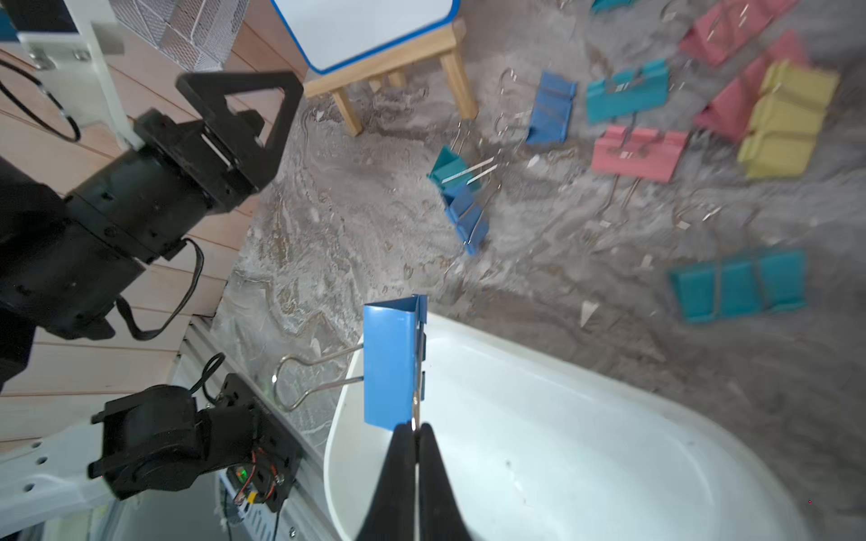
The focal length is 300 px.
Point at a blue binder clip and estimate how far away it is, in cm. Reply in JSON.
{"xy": [633, 91], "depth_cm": 22.7}
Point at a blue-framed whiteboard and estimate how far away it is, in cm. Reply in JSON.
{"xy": [341, 30], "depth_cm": 32.2}
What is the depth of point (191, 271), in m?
0.577
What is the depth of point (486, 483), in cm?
22.6
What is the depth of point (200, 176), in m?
0.190
